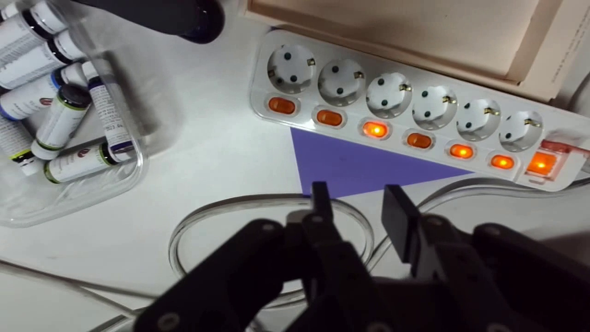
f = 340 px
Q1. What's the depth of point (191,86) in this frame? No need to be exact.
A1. That's 31 centimeters.

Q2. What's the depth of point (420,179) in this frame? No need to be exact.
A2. That's 35 centimeters.

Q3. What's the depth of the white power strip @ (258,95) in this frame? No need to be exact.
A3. That's 28 centimeters.

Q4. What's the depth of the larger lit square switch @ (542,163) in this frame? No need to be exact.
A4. That's 32 centimeters.

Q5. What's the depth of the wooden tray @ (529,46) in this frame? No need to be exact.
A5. That's 30 centimeters.

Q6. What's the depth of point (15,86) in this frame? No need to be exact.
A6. That's 28 centimeters.

